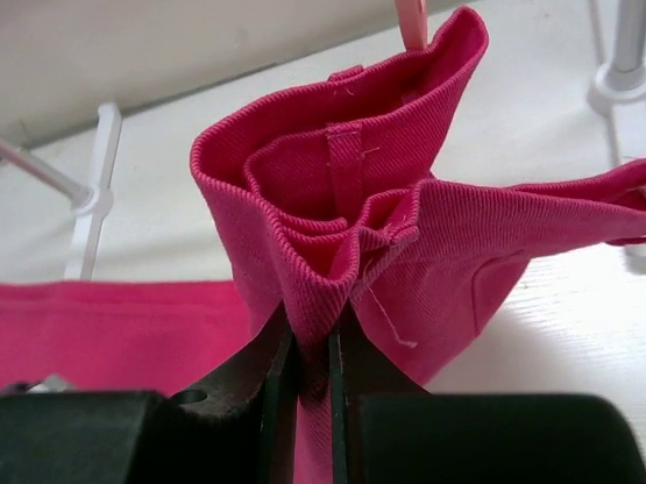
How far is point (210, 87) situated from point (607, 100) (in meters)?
0.55

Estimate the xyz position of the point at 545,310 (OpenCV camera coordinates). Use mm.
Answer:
(196, 60, 399)

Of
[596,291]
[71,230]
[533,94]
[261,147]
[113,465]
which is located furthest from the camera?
[71,230]

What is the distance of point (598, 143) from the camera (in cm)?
44.1

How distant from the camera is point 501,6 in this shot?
563mm

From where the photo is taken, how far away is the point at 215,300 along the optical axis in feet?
1.77

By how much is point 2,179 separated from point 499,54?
866 millimetres

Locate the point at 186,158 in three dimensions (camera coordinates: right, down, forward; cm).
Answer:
(-19.8, -12.1, 67.4)

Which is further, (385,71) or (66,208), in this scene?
(66,208)

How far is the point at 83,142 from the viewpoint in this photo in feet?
2.64

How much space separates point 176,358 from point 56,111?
0.56 metres

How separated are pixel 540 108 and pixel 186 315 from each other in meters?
0.46

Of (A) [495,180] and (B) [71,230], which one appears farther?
(B) [71,230]

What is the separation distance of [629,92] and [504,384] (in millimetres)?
300

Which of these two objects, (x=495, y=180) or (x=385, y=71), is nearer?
(x=385, y=71)

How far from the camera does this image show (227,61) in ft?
2.33

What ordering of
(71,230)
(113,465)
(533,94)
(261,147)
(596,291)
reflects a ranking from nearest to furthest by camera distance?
(113,465) < (261,147) < (596,291) < (533,94) < (71,230)

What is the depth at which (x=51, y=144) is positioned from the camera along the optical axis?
0.84 meters

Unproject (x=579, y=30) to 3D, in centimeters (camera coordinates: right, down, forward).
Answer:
(28.6, -23.6, 50.4)

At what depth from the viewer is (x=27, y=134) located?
2.871 ft

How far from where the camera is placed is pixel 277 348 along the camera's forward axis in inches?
3.90

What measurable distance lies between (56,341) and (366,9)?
24.00 inches

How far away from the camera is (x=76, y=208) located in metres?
0.68
